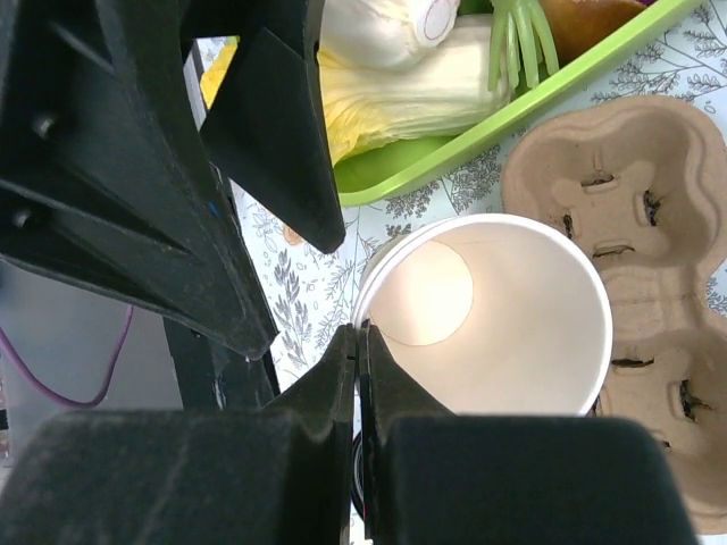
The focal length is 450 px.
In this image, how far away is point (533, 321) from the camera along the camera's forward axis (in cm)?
17.6

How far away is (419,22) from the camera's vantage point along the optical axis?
0.220m

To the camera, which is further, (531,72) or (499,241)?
(531,72)

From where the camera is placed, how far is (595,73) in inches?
10.67

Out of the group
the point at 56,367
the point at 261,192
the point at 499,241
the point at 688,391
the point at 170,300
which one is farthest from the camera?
the point at 56,367

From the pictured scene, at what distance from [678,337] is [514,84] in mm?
159

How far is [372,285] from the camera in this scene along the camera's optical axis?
142mm

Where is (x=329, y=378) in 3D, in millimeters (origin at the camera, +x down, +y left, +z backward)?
(22, 7, -97)

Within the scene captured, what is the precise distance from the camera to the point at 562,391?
6.29 inches

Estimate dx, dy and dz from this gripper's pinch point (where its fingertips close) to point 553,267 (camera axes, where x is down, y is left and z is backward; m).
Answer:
(-0.023, -0.068, -0.006)

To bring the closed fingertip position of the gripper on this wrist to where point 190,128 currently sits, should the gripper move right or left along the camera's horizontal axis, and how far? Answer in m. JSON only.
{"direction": "left", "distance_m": 0.038}

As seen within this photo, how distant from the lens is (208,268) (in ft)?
0.390

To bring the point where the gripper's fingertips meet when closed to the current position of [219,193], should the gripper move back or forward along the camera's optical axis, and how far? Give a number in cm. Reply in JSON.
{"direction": "back", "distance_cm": 3.7}

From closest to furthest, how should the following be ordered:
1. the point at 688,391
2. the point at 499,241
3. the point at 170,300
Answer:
the point at 170,300 < the point at 499,241 < the point at 688,391

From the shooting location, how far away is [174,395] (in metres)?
0.480

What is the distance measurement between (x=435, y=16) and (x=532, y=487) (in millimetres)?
245

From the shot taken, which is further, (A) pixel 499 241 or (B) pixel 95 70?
(A) pixel 499 241

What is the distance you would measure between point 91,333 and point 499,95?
549 mm

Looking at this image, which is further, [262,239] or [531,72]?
[262,239]

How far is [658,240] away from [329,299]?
244 mm

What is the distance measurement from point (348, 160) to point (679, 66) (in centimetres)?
22.9

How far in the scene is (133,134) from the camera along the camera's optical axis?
0.100 m

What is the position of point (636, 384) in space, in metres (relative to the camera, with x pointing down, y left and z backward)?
(0.061, -0.155, -0.250)

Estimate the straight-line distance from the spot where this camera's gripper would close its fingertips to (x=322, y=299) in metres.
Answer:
0.248

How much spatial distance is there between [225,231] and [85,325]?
1.844ft

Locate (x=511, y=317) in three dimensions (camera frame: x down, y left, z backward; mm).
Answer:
(17, -61, -185)

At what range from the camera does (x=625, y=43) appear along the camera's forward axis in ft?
0.725
